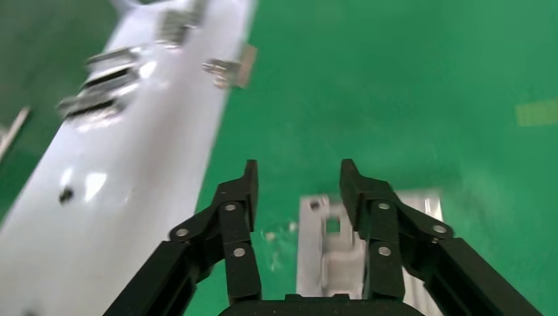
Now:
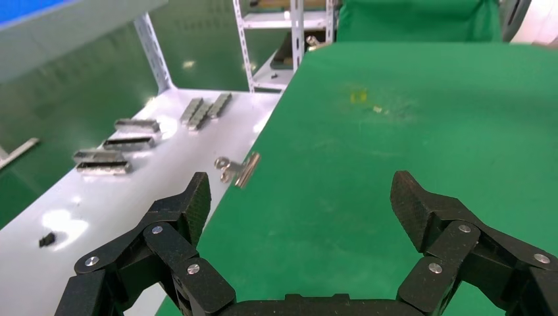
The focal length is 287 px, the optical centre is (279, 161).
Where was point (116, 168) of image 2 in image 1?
[104, 110]
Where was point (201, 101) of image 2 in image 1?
[169, 11]
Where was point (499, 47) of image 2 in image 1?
out of view
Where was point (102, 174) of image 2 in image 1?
[93, 120]
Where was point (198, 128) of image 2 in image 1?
[179, 44]
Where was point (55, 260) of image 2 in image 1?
[80, 213]
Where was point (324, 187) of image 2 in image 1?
[338, 61]
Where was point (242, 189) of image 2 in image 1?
[245, 89]
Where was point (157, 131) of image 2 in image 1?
[135, 59]
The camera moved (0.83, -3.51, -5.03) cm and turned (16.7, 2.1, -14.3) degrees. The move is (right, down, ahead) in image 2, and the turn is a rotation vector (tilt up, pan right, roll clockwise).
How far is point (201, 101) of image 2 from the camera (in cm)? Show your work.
In image 1: (169, 11)
Lens distortion: small
With the camera's turn undone = (169, 11) rotated by (-16.7, -2.1, 14.3) degrees = (197, 83)
Shift in y = 83 - 101 = -18 px
Pixels from centre = 83 - 161 = -78 px
Depth = (focal length * move down - pixels from centre * move ahead) / shift = (287 * (-3.51) - (-78) * (-5.03)) / (-18) = (-1007.37 - 392.34) / (-18) = -1399.71 / (-18) = 77.8 cm
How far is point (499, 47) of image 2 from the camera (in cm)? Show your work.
In image 1: out of view, so can't triangulate
Estimated depth ~ 65.9 cm
